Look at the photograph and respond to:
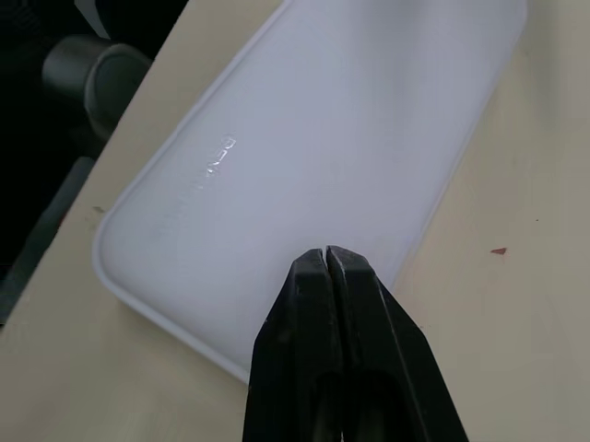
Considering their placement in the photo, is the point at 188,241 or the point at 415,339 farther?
the point at 188,241

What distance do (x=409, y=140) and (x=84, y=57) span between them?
0.877 feet

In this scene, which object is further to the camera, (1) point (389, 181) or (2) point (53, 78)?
(2) point (53, 78)

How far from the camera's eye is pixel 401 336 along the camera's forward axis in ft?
0.21

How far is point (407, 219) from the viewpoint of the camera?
0.12 m

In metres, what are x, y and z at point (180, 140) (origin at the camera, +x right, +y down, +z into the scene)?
(-0.035, -0.026, 0.122)

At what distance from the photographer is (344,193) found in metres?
0.12

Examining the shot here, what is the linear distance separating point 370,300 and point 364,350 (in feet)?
0.04

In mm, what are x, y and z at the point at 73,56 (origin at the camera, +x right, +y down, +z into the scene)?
(-163, -126, 280)

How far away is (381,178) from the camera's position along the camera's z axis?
123 millimetres

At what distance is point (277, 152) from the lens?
12.0 cm

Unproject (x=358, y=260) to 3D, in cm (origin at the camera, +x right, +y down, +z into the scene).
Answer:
(1.7, 0.9, 8.2)

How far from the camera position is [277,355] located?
0.207 feet

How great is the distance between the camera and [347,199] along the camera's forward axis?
12.0cm

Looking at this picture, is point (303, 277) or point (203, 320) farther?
point (203, 320)

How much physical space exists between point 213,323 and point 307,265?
4.1 centimetres

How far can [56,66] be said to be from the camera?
0.28 m

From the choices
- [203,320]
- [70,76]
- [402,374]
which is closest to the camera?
[402,374]

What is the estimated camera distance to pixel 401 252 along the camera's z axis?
12.0cm

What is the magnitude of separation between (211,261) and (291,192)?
33mm

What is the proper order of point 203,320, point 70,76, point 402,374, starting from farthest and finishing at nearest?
1. point 70,76
2. point 203,320
3. point 402,374

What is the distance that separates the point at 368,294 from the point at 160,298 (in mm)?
65
